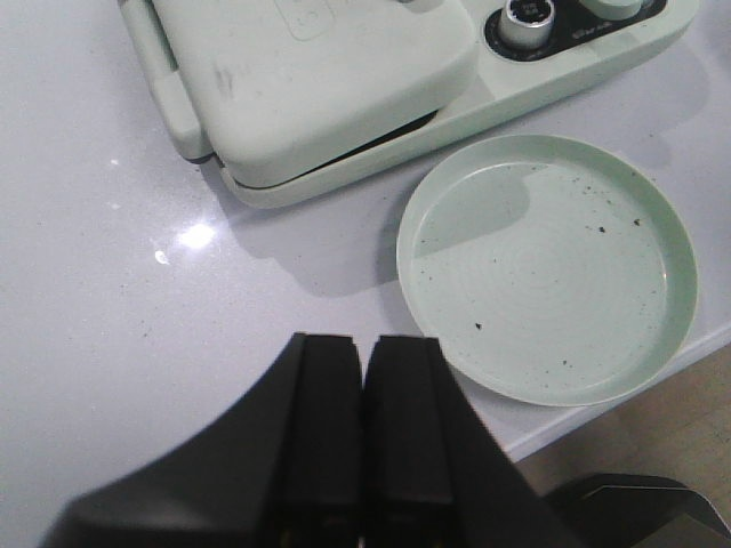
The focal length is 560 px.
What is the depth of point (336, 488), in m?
0.073
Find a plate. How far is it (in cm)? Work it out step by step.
Pixel: (546, 263)
Edges: (399, 271), (696, 271)
Span in the image = 696 − 399 = 297 px
True span ≈ 18.4 cm
Depth = focal length × true span / span in the image = 560 × 18.4 / 297 = 34.7 cm
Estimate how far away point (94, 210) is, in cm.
39.7
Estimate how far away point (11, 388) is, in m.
0.346
